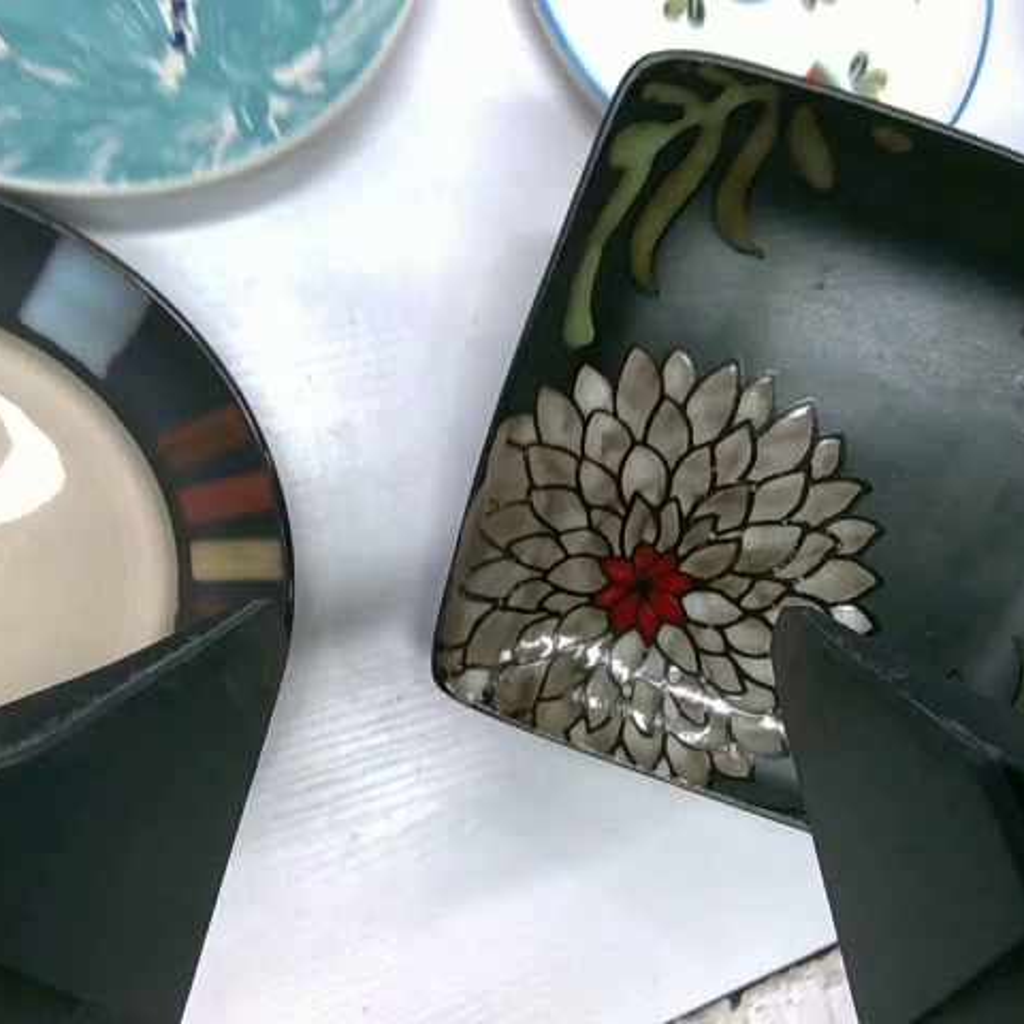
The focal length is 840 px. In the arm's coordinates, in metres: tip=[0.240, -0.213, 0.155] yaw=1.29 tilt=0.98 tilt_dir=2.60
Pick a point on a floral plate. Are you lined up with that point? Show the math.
Floral plate: pixel (854, 363)
Spot straight below the gripper: (398, 595)
Error right in the image ≈ 0.097 m
Error up in the image ≈ 0.062 m
Image right, in the arm's axes = (cos(yaw), sin(yaw)) = (cos(1.29), sin(1.29)) = (0.277, 0.961)
Image up, in the arm's axes = (-sin(yaw), cos(yaw)) = (-0.961, 0.277)
Move = error right × image right + error up × image up = 0.097 × (0.277, 0.961) + 0.062 × (-0.961, 0.277) = (-0.033, 0.110) m
Target = tip + move = (0.240, -0.213) + (-0.033, 0.110) = (0.207, -0.103) m
Distance to move = √((-0.033)² + 0.110²) = 0.115 m
Lined up (within 0.02 m)? 0.115 ≥ 0.02, so no
